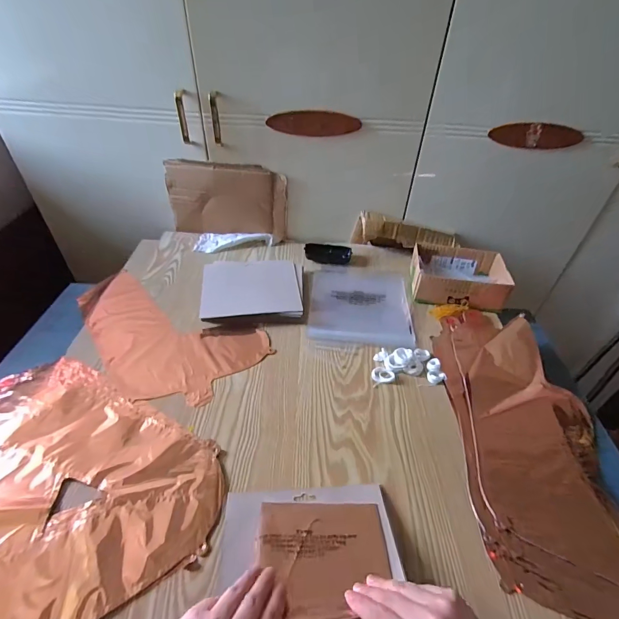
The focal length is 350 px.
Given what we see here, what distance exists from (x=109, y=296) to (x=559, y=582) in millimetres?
835

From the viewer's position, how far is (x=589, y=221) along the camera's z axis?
2.963ft

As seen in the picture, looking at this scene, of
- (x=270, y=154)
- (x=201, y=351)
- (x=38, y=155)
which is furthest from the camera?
(x=38, y=155)

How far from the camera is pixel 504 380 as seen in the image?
0.583 m

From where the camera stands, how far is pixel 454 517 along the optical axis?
0.443 m

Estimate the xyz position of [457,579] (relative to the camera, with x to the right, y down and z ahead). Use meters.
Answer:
(0.165, 0.302, 0.396)

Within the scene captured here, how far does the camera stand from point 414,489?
46.6cm

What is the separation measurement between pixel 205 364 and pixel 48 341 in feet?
1.071

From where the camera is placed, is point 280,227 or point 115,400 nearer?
point 115,400

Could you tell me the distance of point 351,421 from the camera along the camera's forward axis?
53.6 centimetres

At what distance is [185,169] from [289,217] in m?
0.261

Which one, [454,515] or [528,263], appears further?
[528,263]

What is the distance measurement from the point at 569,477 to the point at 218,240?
81.4 cm

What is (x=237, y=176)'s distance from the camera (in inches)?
31.99

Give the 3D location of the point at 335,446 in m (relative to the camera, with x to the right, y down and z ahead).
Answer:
(0.037, 0.195, 0.505)

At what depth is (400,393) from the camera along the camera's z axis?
0.576 metres

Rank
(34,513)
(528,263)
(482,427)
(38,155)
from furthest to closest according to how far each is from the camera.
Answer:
(528,263) > (38,155) > (482,427) > (34,513)

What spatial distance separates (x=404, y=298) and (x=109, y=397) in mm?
567

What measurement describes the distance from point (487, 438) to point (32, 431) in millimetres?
653

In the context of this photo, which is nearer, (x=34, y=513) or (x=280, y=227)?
(x=34, y=513)

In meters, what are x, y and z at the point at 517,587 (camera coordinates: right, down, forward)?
(0.229, 0.307, 0.391)

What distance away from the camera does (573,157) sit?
840 mm

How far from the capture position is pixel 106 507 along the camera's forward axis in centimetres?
43.1
